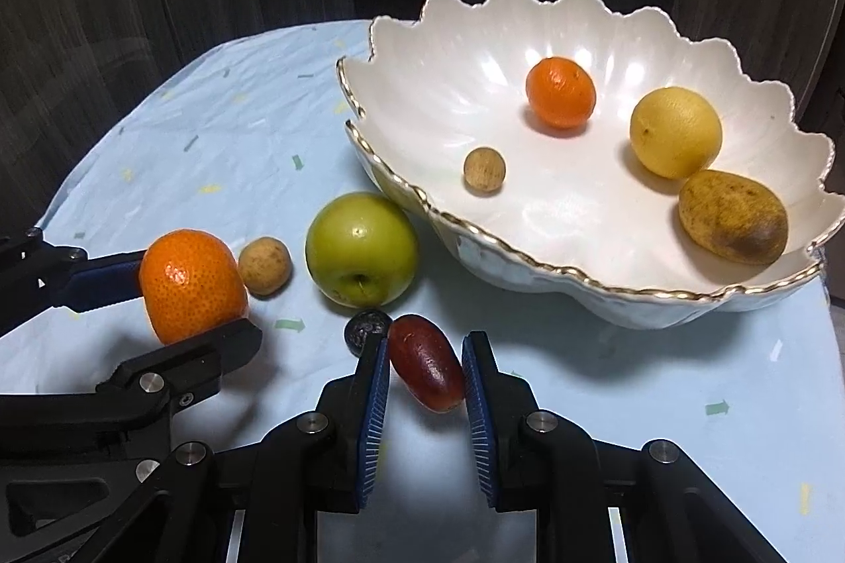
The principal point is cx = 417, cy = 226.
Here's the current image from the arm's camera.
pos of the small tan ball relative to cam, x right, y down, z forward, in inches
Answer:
(1.2, -1.3, 7.9)
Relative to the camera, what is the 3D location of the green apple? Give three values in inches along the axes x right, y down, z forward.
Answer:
(-0.9, 0.2, 6.0)
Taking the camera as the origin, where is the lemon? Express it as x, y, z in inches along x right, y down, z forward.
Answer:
(5.2, -2.2, 7.1)
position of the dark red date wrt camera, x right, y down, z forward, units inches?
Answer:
(0.0, 1.4, 4.5)
